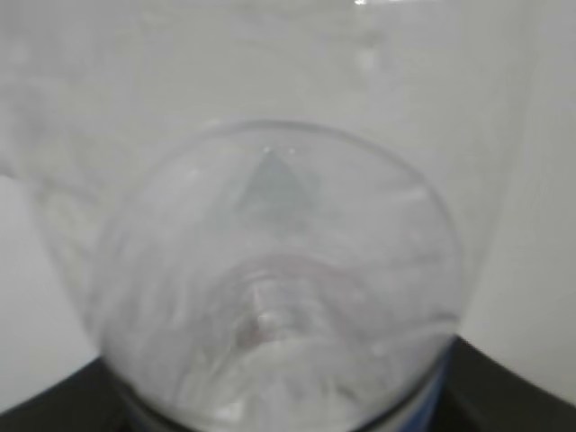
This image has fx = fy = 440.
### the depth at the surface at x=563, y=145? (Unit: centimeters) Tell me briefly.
41 cm, roughly.

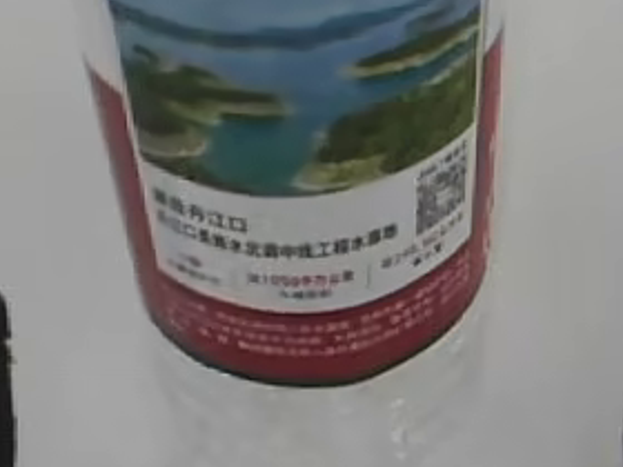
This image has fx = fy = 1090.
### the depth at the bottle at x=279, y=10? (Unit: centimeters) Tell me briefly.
11 cm, roughly.

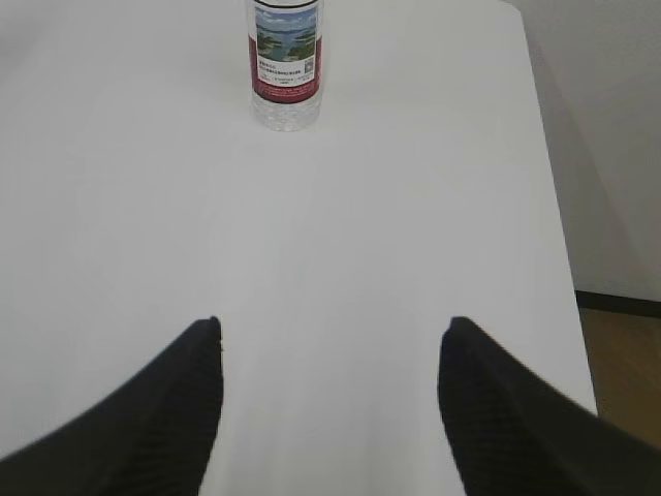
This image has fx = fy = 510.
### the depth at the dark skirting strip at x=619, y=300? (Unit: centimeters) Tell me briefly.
116 cm, roughly.

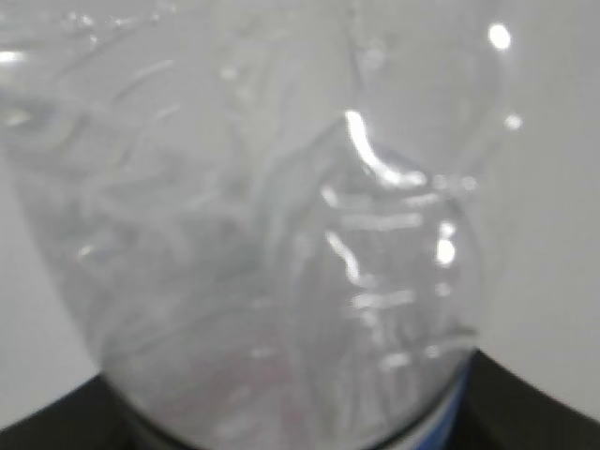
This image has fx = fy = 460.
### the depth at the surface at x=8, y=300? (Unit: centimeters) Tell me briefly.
23 cm, roughly.

